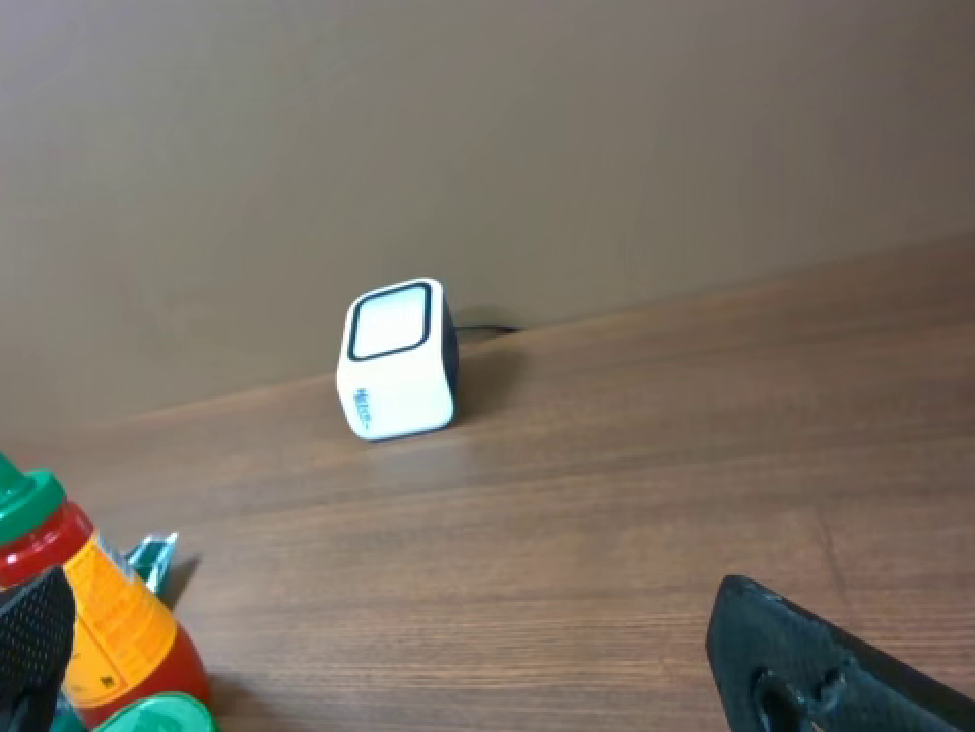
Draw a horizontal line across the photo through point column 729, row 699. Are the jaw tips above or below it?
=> above
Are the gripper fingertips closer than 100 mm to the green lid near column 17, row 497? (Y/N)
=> N
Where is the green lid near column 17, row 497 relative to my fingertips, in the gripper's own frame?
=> left by 164 mm, down by 100 mm and forward by 162 mm
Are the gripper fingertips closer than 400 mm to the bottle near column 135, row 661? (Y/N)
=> Y
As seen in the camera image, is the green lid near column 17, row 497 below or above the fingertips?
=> above
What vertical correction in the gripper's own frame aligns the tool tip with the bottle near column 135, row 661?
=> down by 185 mm
